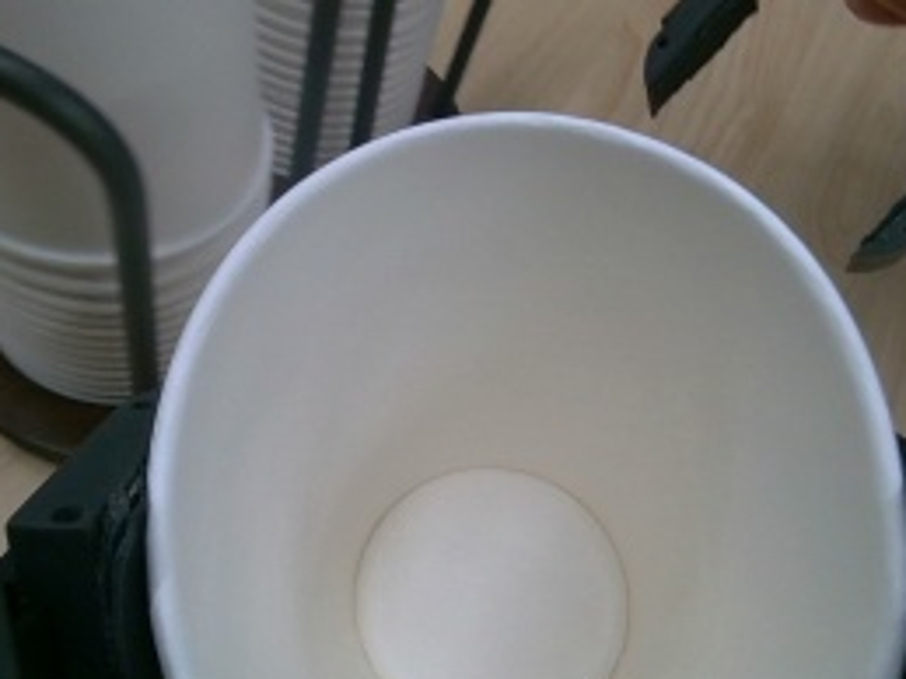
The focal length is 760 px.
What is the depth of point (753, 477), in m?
0.084
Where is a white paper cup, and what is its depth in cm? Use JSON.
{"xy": [529, 561], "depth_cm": 12.9}
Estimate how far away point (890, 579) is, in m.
0.067
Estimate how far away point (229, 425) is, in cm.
7.9
